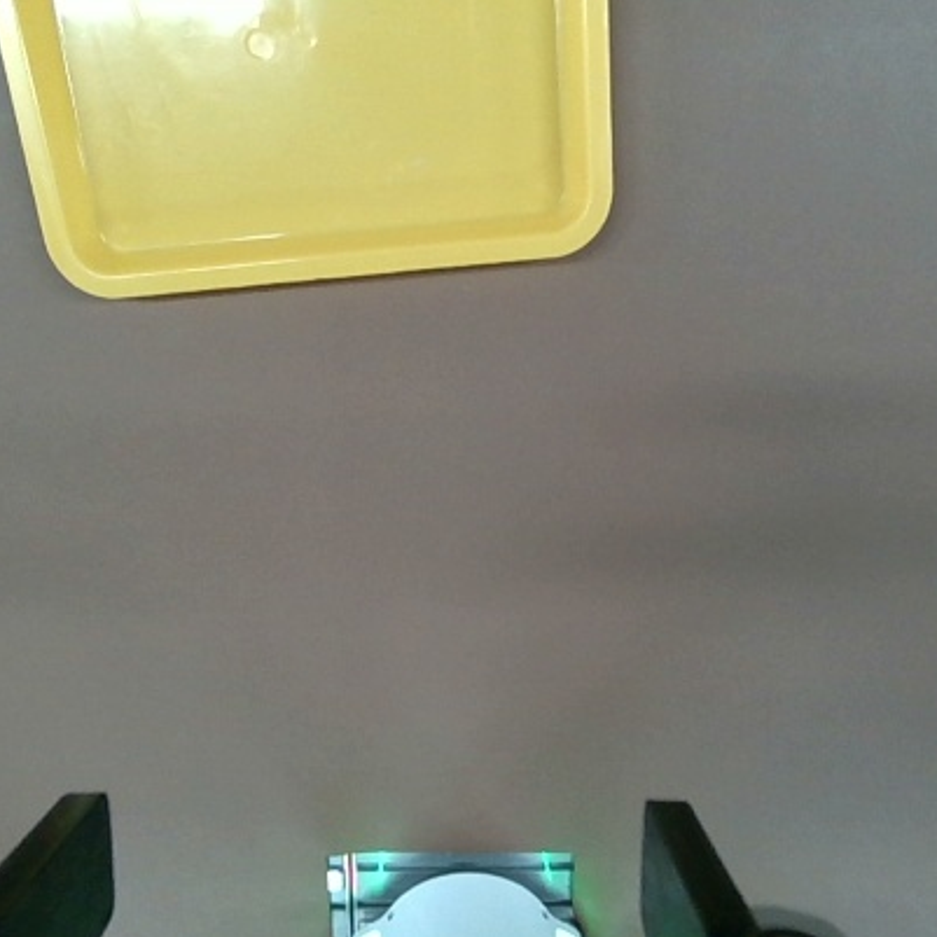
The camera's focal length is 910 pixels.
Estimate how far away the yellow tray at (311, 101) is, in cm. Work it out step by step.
Actual size ≈ 33.6 cm
Opposite edges: (15, 110), (611, 110)
Size in pixels = 611 - 15 = 596 px
Distance from the camera = focal length × actual size / size in pixels = 910 × 33.6 / 596 = 51.3 cm
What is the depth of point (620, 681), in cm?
67.1
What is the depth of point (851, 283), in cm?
57.2
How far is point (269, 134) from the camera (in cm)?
53.6
